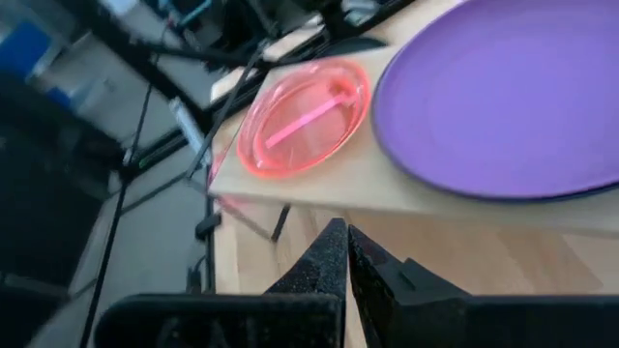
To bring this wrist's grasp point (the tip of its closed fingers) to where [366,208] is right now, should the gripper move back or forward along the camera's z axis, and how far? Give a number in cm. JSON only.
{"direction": "forward", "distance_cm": 13.9}

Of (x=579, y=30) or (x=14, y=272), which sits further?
(x=14, y=272)

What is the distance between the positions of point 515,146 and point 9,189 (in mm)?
2884

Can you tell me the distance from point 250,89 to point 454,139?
55.6cm

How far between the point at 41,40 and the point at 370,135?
435.0 centimetres

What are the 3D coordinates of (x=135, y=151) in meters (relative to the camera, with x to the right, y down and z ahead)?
(-0.437, -0.061, 0.780)

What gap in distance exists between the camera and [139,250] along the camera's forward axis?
2035 mm

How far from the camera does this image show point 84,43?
13.323 feet

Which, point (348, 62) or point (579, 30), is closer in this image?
point (579, 30)

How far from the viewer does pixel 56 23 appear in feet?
11.910

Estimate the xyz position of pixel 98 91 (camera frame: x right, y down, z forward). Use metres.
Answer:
(-2.737, -1.089, 4.005)

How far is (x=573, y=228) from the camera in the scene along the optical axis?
6.89 inches

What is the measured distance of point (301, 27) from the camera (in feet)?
2.515

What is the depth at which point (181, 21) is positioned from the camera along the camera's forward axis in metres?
2.259

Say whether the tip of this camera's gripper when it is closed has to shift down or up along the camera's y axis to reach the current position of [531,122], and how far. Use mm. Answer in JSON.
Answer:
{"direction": "up", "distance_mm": 53}

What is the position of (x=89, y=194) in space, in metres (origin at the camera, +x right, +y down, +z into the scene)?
(-1.843, 0.160, 2.592)

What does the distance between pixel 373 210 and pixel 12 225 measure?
2.686m

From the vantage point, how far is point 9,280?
189.6cm

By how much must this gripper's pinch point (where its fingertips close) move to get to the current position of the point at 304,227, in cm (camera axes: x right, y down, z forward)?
(-1.9, 5.6, 33.8)

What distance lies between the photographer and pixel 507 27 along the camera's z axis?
0.240 m

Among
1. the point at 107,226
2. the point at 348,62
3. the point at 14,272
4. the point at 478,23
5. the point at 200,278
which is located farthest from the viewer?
the point at 107,226

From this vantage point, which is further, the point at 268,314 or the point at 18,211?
the point at 18,211

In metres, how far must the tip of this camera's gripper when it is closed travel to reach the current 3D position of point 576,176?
0.147

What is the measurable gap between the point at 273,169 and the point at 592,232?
0.242 meters

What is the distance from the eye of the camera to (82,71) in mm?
3967

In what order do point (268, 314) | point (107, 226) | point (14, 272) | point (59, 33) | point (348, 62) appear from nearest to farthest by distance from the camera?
1. point (268, 314)
2. point (348, 62)
3. point (14, 272)
4. point (107, 226)
5. point (59, 33)

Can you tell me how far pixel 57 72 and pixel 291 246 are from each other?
463.1cm
